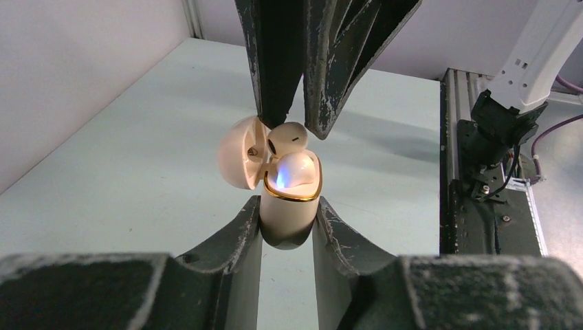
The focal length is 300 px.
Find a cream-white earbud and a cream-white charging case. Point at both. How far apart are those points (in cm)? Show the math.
Cream-white earbud: pixel (296, 168), depth ≈ 11.1 cm
Cream-white charging case: pixel (288, 206), depth ≈ 10.6 cm
Gap across the image ≈ 1.4 cm
Depth gap = 11.1 - 10.6 = 0.5 cm
Distance = √(gap across the image² + depth gap²) = √(1.4² + 0.5²) = 1.5 cm
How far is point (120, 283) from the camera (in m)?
0.032
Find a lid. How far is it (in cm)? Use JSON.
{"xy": [241, 158], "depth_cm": 10.5}
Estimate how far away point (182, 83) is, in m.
0.709
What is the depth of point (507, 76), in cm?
41.6
